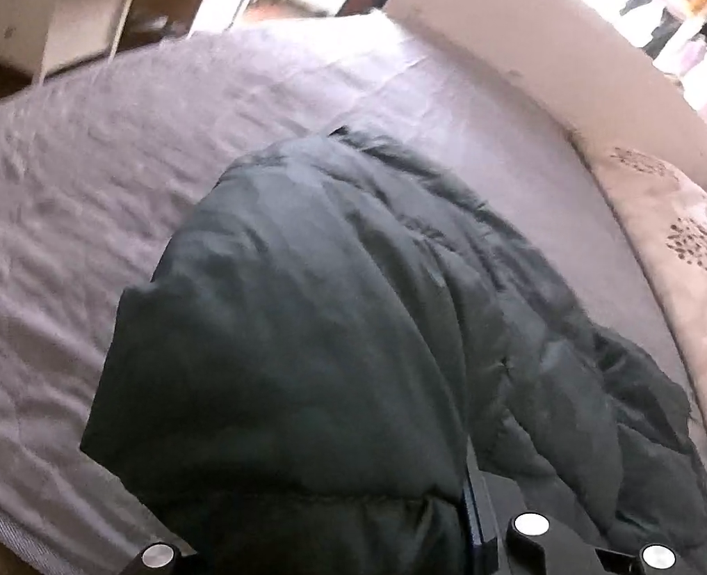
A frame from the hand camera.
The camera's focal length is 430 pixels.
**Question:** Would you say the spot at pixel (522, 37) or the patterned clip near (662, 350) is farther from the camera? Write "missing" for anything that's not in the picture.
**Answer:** missing

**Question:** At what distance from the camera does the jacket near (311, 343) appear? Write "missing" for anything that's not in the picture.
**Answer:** Estimated at 8.0 centimetres.

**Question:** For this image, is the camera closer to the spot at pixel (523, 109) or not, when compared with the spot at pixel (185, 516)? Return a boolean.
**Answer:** False

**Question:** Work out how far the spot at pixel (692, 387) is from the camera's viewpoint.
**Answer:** Somewhere near 60.0 centimetres.

